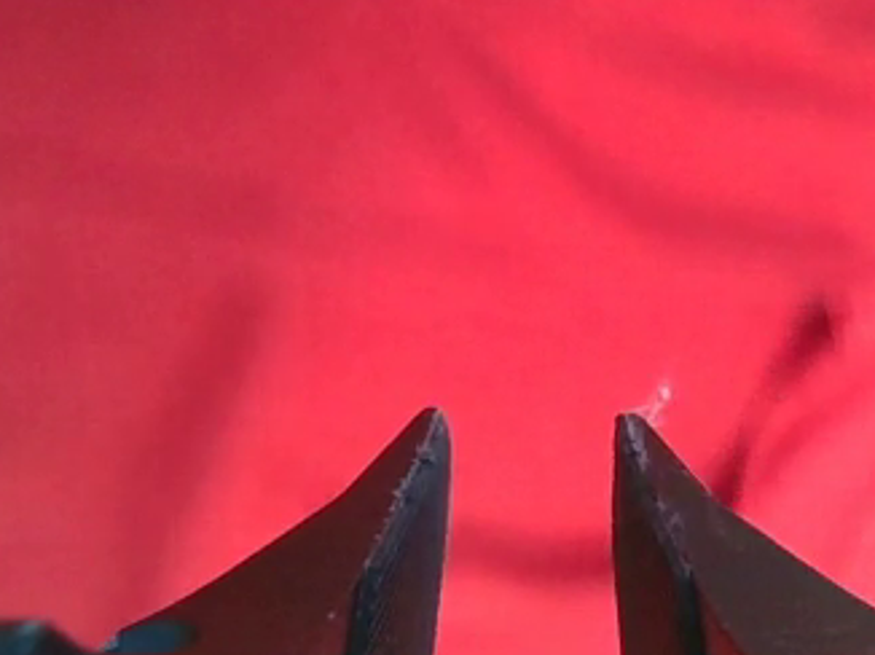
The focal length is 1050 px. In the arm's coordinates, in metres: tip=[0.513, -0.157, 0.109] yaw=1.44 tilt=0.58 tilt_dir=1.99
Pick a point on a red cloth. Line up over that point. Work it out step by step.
Red cloth: pixel (216, 60)
Going straight down, the gripper lands at: (307, 171)
Offset right in the picture ≈ -0.015 m
Offset up in the picture ≈ 0.027 m
Picture right, in the arm's axes = (cos(yaw), sin(yaw)) = (cos(1.44), sin(1.44)) = (0.130, 0.991)
Picture up, in the arm's axes = (-sin(yaw), cos(yaw)) = (-0.991, 0.130)
Move = offset right · picture right + offset up · picture up = -0.015 · (0.130, 0.991) + 0.027 · (-0.991, 0.130) = (-0.029, -0.011) m
Goal = tip + move = (0.513, -0.157) + (-0.029, -0.011) = (0.484, -0.168) m
Length of the move = √((-0.029)² + (-0.011)²) = 0.031 m
Lined up already (within 0.02 m)? 0.031 ≥ 0.02, so no
